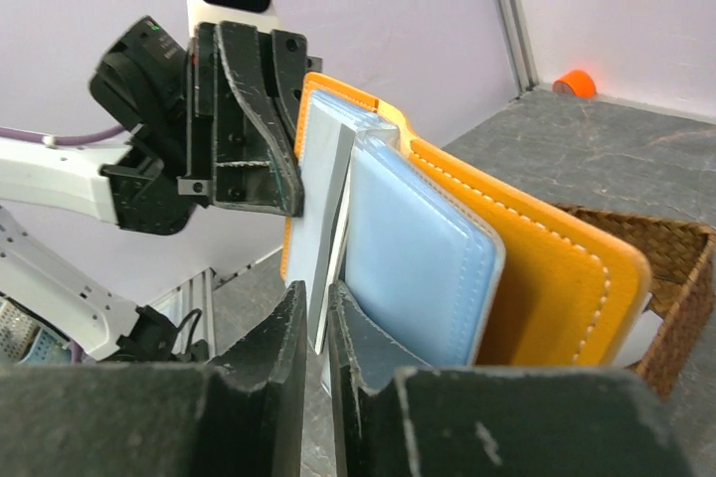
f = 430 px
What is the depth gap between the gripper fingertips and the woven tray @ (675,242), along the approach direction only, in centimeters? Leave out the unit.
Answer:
14.6
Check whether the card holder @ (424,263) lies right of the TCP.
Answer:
Yep.
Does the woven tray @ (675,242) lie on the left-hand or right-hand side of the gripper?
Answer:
right
